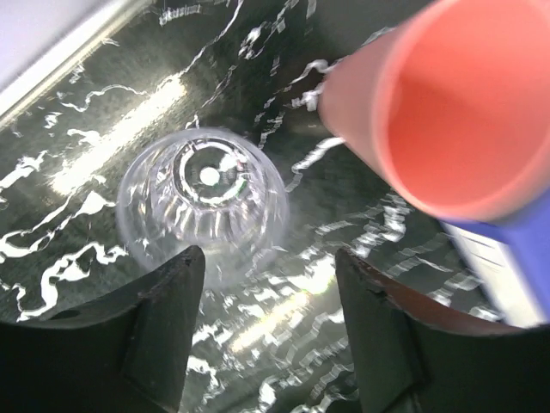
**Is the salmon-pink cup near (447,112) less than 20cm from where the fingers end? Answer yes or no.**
yes

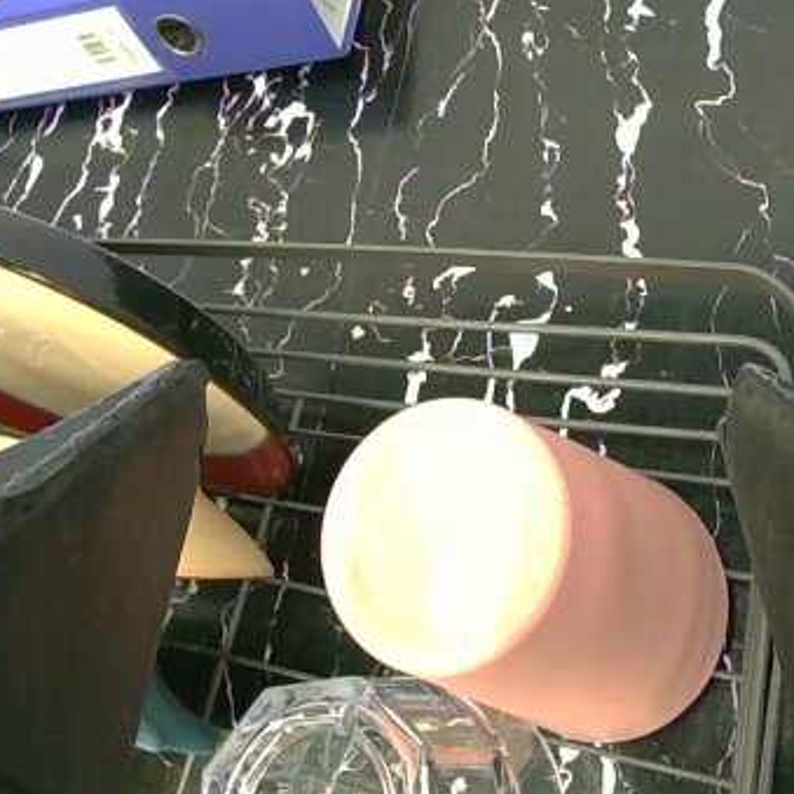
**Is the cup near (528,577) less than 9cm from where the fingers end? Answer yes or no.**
yes

